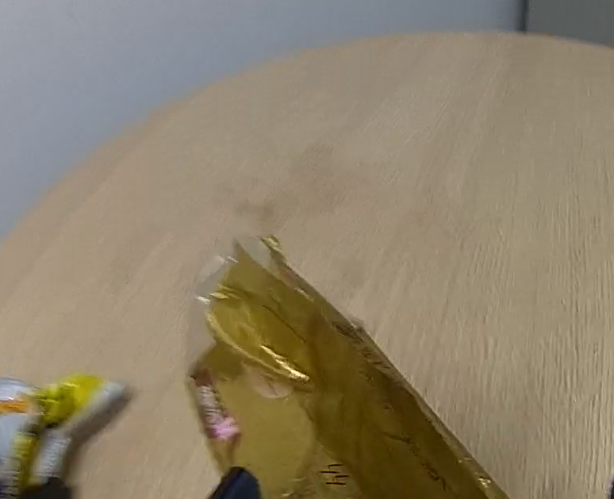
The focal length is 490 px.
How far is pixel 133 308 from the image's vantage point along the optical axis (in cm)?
26.4

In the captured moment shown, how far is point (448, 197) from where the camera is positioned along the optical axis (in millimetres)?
278

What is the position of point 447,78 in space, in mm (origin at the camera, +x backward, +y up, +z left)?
(-412, 158, -116)

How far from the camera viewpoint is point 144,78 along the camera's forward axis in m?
0.713

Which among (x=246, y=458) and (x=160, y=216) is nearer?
(x=246, y=458)

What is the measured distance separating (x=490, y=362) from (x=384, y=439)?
88mm

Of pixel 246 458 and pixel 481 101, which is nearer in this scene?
pixel 246 458

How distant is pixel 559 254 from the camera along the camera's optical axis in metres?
0.228

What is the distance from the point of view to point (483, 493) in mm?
95

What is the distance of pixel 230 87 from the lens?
48.1 centimetres

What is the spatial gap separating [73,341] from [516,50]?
1.555 ft

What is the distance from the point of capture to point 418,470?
4.28 inches

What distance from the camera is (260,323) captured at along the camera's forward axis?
167 millimetres

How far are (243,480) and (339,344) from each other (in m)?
0.049

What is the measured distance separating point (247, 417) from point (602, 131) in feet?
1.045

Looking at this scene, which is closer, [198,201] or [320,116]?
[198,201]

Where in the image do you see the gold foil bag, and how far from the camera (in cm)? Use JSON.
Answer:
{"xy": [365, 481], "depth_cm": 13.9}

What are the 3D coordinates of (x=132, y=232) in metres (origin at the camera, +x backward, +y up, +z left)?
(-0.321, 0.015, 0.120)
